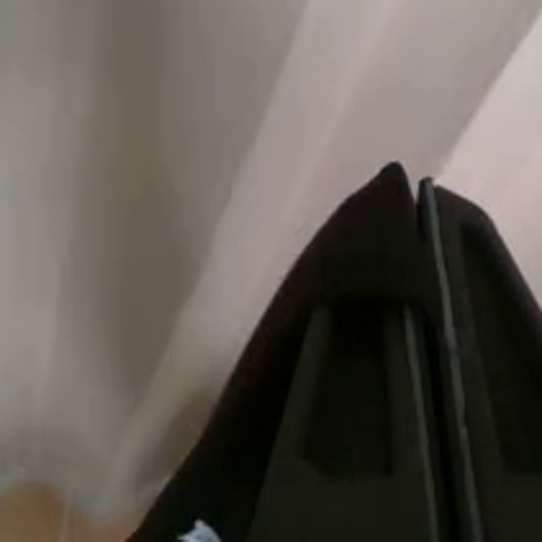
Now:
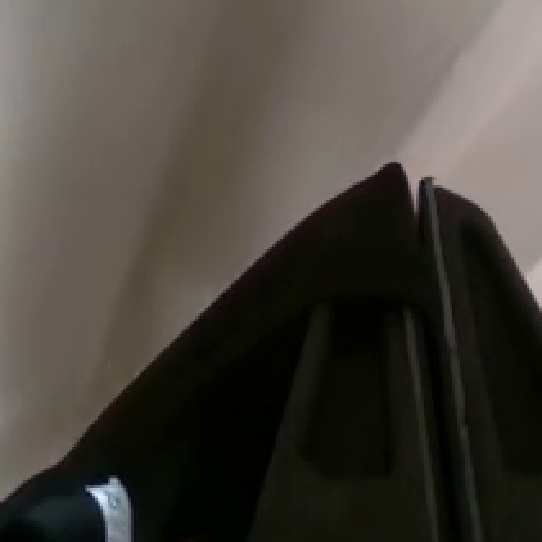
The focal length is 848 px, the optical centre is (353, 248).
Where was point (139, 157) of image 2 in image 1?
[53, 135]
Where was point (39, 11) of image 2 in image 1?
out of view
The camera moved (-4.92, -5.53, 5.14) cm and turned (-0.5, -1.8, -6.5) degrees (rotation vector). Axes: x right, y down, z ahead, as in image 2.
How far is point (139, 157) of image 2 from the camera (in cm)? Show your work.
Match in image 1: (53, 135)
Lens distortion: small
Corrected for the turn = (53, 135) rotated by (0.5, 1.8, 6.5) degrees = (97, 97)
Parallax in y = 97 - 157 = -60 px
Pixels from centre = 97 - 248 = -151 px
Depth = (focal length * move down - pixels from centre * move ahead) / parallax = (848 * (-5.53) - (-151) * 5.14) / (-60) = (-4689.44 - (-776.14)) / (-60) = -3913.3 / (-60) = 65.2 cm
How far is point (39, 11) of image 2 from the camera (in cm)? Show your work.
Match in image 1: out of view, so can't triangulate
Depth ≈ 46.1 cm
